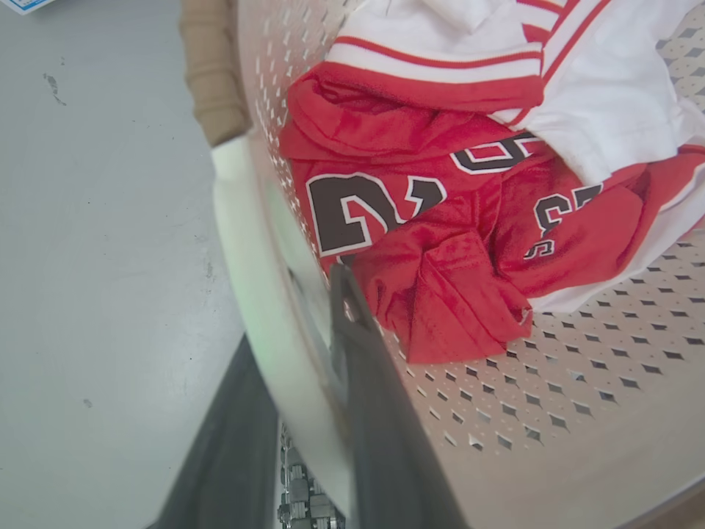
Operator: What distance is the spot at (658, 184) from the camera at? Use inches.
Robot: 10 in
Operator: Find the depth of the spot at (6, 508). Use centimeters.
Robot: 37 cm
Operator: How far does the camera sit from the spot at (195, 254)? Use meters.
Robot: 0.45 m
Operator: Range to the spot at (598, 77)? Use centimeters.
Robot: 23 cm
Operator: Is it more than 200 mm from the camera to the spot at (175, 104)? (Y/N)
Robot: Y
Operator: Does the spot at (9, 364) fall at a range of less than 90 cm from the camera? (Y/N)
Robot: Y
